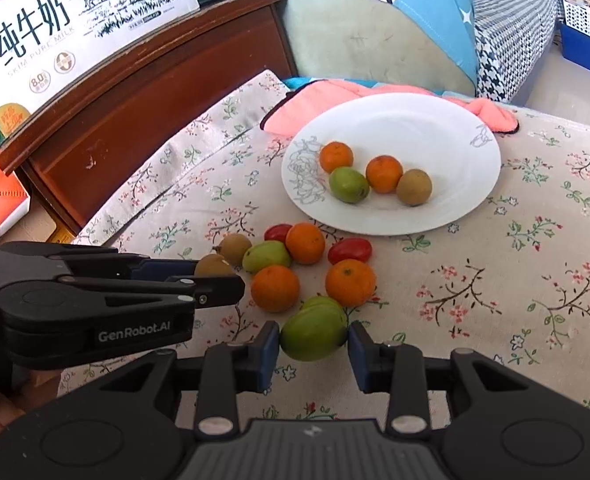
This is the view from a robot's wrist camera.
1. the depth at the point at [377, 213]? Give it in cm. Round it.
roughly 25cm
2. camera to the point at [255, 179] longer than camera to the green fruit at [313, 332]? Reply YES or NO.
YES
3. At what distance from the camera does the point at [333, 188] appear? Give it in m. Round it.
roughly 0.27m
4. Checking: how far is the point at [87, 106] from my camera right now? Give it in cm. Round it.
roughly 32cm
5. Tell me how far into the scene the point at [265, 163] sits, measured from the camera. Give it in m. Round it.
roughly 0.35m
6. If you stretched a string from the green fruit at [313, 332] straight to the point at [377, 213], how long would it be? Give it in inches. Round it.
roughly 6in
